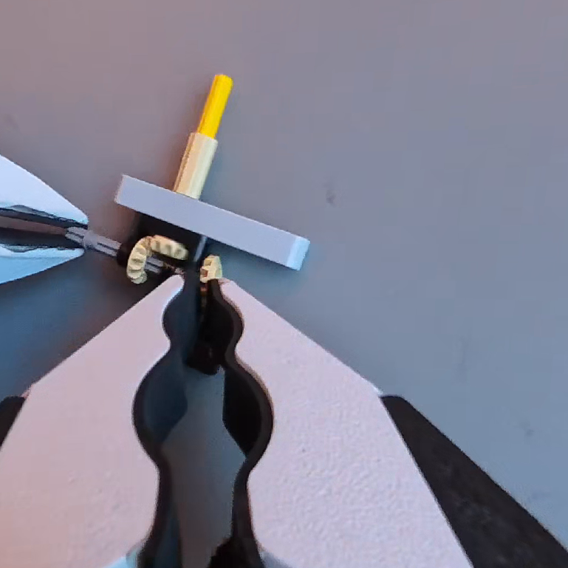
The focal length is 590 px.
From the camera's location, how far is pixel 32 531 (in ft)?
0.219

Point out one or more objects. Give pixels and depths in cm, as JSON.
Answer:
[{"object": "grey beam", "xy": [210, 221], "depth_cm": 15.3}]

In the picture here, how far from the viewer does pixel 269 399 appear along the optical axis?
9.4 centimetres

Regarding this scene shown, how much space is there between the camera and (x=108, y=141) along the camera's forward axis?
0.176 m

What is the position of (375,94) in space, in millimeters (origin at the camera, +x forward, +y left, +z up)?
(150, -20, 43)

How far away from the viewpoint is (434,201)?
0.477ft

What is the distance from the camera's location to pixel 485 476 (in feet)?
0.272

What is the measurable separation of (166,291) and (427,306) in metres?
0.062

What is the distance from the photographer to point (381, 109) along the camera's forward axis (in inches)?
5.90

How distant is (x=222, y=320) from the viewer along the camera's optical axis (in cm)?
12.1

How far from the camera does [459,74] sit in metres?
0.144

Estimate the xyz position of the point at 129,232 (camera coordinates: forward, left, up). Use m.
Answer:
(0.167, 0.045, 0.014)
